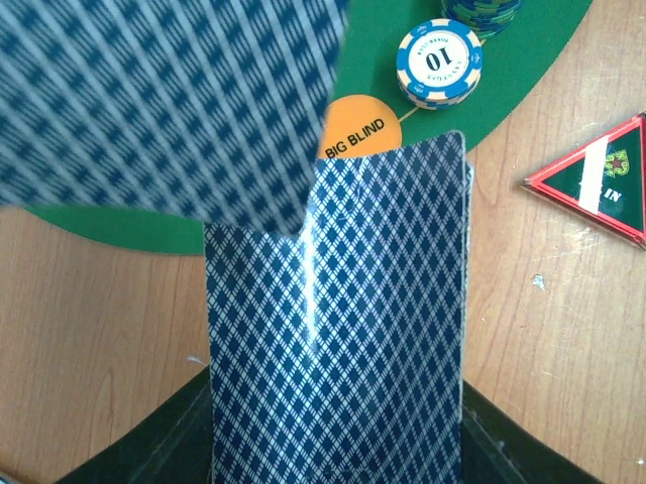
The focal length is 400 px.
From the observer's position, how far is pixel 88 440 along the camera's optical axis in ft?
0.773

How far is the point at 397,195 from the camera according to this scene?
75 millimetres

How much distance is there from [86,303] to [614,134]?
30.6 centimetres

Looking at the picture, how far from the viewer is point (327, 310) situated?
3.13 inches

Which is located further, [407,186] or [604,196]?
[604,196]

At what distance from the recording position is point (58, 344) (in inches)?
9.54

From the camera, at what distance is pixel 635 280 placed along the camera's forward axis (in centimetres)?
19.1

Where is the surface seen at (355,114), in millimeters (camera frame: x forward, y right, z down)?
(213, 19, -69)

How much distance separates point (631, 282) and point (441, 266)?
0.590 feet

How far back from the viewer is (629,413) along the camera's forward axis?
0.189 metres

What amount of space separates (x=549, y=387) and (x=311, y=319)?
0.173 meters

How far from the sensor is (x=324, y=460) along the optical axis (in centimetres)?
8.0

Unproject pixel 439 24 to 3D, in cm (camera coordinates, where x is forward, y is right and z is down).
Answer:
(18.7, 5.7, -10.5)

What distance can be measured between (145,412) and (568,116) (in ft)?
0.933

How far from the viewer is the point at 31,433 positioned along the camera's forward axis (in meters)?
0.242

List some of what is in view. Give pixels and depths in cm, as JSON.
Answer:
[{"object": "card pack", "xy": [338, 332], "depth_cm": 7.9}]

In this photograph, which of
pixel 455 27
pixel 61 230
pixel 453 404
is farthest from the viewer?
pixel 61 230

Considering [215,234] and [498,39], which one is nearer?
[215,234]
